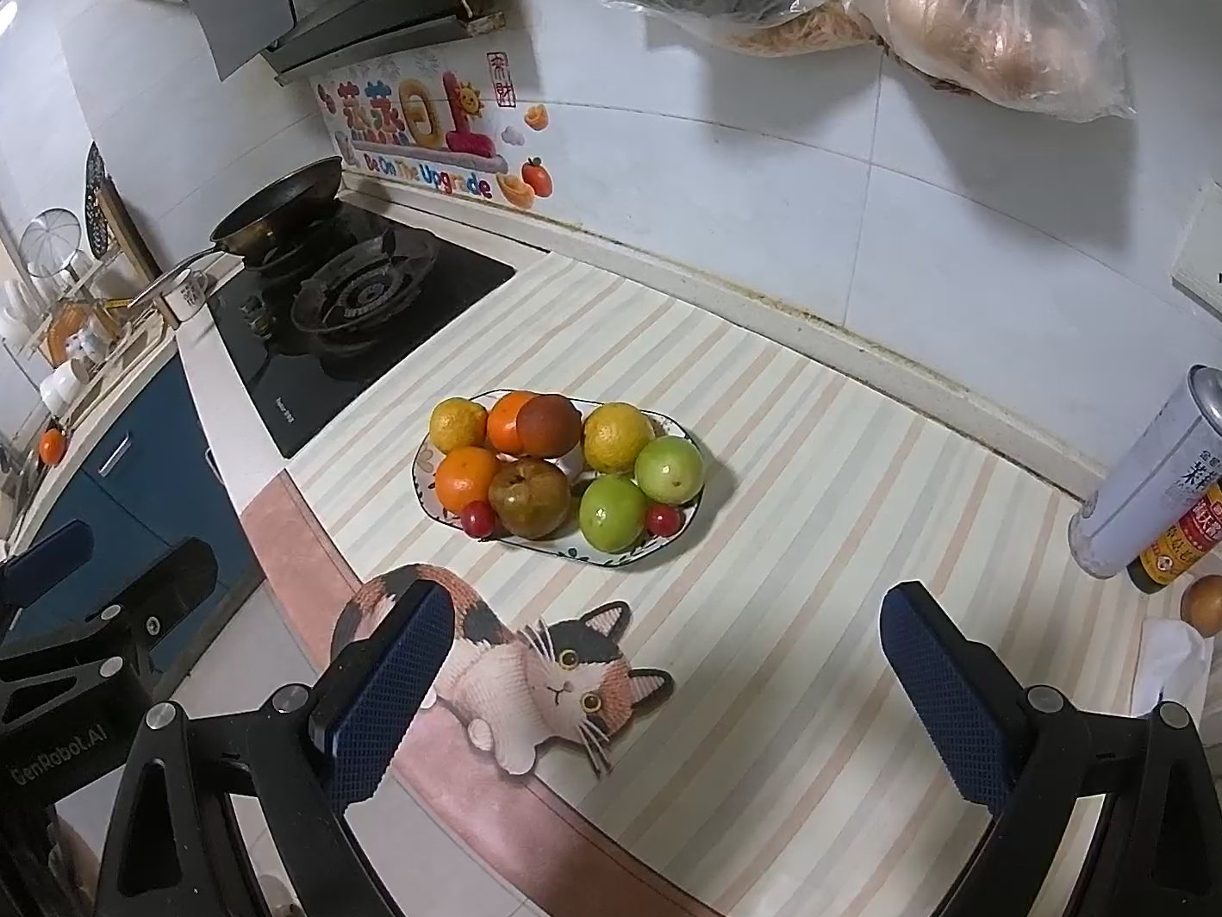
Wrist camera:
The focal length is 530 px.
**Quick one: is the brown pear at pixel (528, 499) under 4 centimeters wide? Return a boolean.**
false

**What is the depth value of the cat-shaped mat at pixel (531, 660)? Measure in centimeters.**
It's roughly 38 centimeters from the lens.

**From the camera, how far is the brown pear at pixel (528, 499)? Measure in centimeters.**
That's 40 centimeters.

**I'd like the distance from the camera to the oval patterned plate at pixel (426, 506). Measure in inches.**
It's about 18 inches away.

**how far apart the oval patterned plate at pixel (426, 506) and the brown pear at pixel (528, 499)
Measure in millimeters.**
About 122 millimeters, straight-line.

